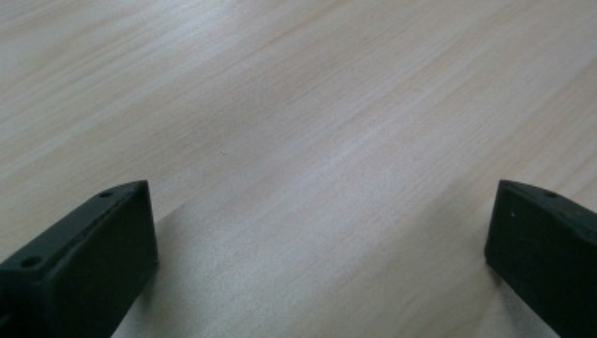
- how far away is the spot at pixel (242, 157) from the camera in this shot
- 0.120 metres.
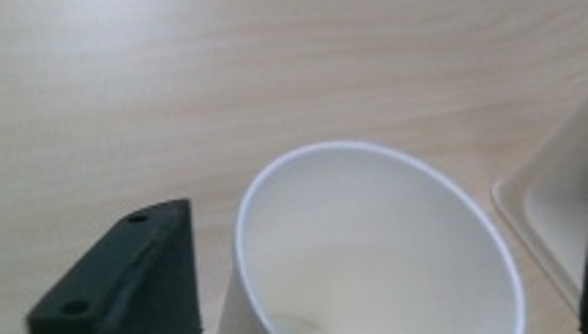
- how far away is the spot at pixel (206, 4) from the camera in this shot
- 0.327 metres.
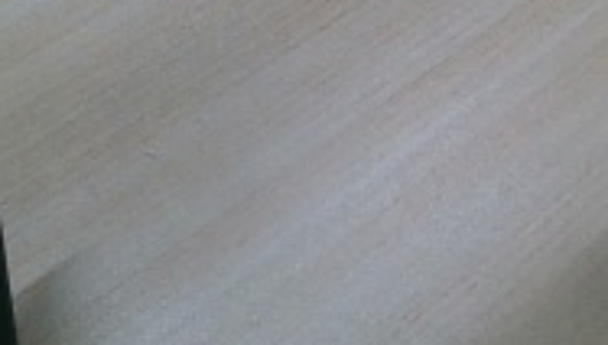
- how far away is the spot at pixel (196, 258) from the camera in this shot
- 0.112 metres.
